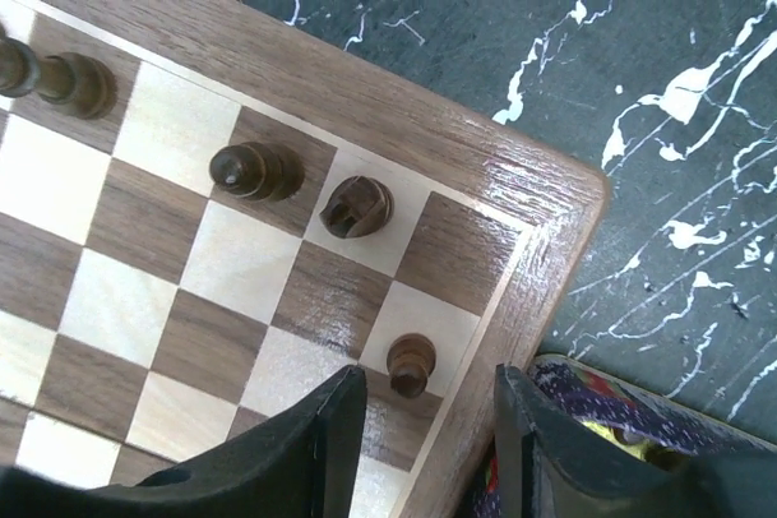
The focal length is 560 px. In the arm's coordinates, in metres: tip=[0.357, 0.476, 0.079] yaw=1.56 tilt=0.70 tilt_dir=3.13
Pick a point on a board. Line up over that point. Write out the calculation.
Board: at (140, 305)
Spot straight below the gripper: (427, 369)
Gap right in the image ≈ -0.091 m
Gap up in the image ≈ 0.016 m
Image right, in the arm's axes = (cos(yaw), sin(yaw)) = (cos(1.56), sin(1.56)) = (0.011, 1.000)
Image up, in the arm's axes = (-sin(yaw), cos(yaw)) = (-1.000, 0.011)
Move = gap right · image right + gap up · image up = -0.091 · (0.011, 1.000) + 0.016 · (-1.000, 0.011) = (-0.017, -0.091) m
Goal = tip + move = (0.357, 0.476) + (-0.017, -0.091) = (0.340, 0.385) m
Distance to move = √((-0.017)² + (-0.091)²) = 0.093 m
Lined up already (within 0.02 m)? 0.093 ≥ 0.02, so no
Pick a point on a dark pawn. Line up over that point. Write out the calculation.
Dark pawn: at (257, 171)
Spot straight below the gripper: (427, 369)
Gap right in the image ≈ -0.040 m
Gap up in the image ≈ 0.054 m
Image right, in the arm's axes = (cos(yaw), sin(yaw)) = (cos(1.56), sin(1.56)) = (0.011, 1.000)
Image up, in the arm's axes = (-sin(yaw), cos(yaw)) = (-1.000, 0.011)
Move = gap right · image right + gap up · image up = -0.040 · (0.011, 1.000) + 0.054 · (-1.000, 0.011) = (-0.054, -0.039) m
Goal = tip + move = (0.357, 0.476) + (-0.054, -0.039) = (0.303, 0.437) m
Distance to move = √((-0.054)² + (-0.039)²) = 0.067 m
Lined up already (within 0.02 m)? 0.067 ≥ 0.02, so no
